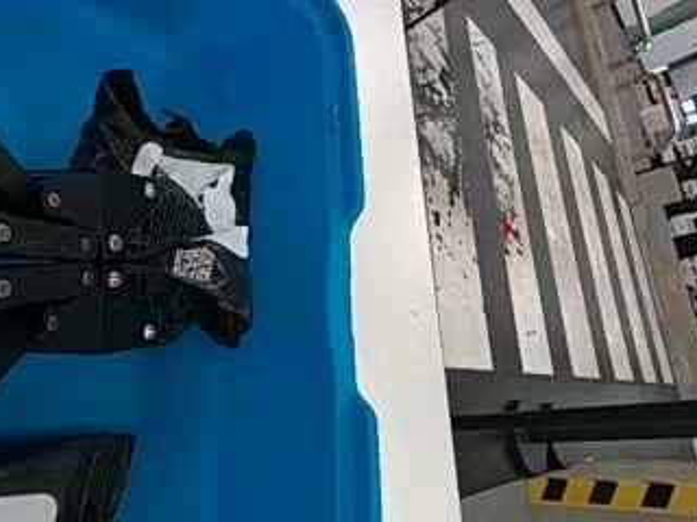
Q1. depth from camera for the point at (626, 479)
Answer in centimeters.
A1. 179.4cm.

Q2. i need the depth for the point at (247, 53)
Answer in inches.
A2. Around 9.9in.

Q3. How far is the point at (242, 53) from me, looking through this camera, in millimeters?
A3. I'd estimate 253mm.

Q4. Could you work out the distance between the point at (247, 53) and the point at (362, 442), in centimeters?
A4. 20.4cm or so.

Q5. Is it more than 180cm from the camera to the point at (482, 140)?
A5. Yep

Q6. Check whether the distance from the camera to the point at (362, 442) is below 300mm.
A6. Yep

